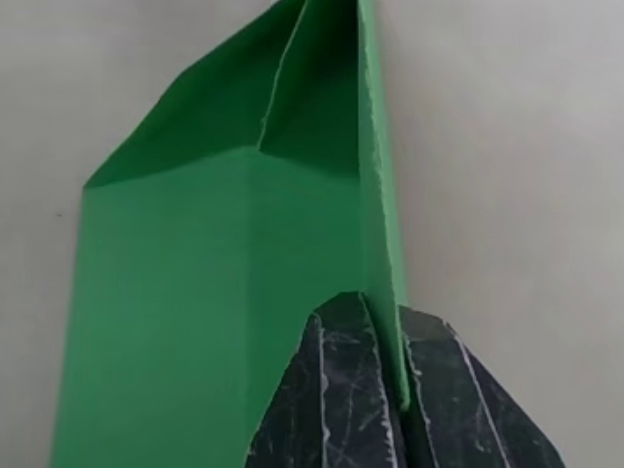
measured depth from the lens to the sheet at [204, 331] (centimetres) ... 13.8
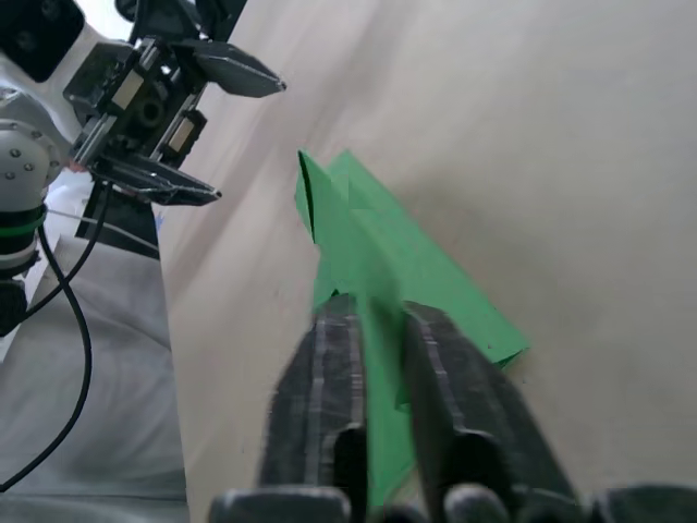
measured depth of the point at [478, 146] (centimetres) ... 15.8
